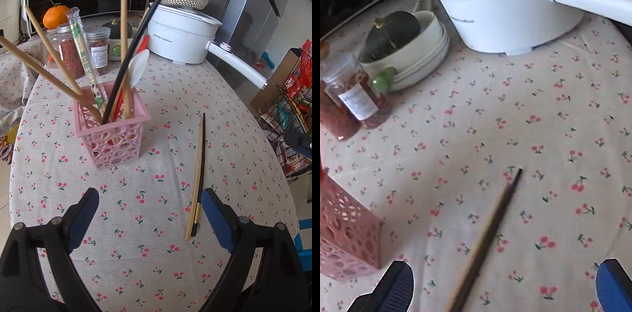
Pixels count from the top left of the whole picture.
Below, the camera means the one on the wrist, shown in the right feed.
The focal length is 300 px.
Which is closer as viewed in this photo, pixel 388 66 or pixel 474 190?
pixel 474 190

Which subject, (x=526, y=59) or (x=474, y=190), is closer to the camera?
(x=474, y=190)

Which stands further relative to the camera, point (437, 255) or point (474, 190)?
point (474, 190)

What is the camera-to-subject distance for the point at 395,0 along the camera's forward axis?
0.606 meters

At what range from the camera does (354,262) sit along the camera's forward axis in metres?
0.278

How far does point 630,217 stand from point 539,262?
88mm

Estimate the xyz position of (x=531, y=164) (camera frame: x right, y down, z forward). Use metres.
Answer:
(0.057, 0.009, 0.308)

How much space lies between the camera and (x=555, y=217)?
0.261 meters

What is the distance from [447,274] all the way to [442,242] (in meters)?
0.036

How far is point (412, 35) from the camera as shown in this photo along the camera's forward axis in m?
0.463

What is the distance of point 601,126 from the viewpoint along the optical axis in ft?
0.993

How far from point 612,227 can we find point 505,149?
0.480ft

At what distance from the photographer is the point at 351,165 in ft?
1.414

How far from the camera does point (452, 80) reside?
46.0cm

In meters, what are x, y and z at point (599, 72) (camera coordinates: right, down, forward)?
(0.155, -0.111, 0.354)

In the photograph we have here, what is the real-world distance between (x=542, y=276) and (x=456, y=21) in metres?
0.372

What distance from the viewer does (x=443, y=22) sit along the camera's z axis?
0.624 m
